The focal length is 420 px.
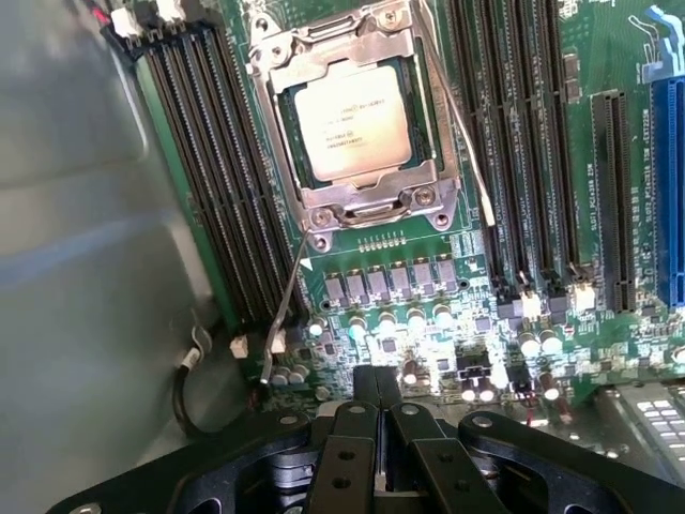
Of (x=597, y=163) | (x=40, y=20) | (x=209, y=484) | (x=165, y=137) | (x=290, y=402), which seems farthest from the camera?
(x=290, y=402)

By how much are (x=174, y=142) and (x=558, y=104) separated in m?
0.162

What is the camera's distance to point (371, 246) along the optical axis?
19.5 cm

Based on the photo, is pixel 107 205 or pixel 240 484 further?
pixel 107 205

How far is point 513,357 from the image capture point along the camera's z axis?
20.2cm

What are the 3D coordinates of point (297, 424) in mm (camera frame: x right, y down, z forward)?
(-11, 39, 101)

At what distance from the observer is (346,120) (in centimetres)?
17.1

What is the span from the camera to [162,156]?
19.7 centimetres

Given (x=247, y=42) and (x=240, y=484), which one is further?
(x=247, y=42)

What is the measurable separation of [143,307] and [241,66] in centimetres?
11.0

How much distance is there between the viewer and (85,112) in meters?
0.159

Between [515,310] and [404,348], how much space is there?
59 mm

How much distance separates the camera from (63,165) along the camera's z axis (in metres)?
0.146

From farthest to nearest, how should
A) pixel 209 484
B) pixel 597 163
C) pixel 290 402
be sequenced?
1. pixel 290 402
2. pixel 597 163
3. pixel 209 484

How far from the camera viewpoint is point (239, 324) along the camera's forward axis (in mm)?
216

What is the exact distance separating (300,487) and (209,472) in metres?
0.028

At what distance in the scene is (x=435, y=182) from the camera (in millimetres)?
173

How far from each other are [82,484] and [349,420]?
9.7 centimetres

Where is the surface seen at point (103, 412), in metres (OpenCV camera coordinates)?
(-0.084, 0.053, 0.147)

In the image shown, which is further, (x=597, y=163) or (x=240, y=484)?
(x=597, y=163)

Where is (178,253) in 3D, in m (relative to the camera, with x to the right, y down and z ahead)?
(-0.080, -0.004, 0.206)

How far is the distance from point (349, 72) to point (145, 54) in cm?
8.9

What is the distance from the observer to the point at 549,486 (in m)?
0.086
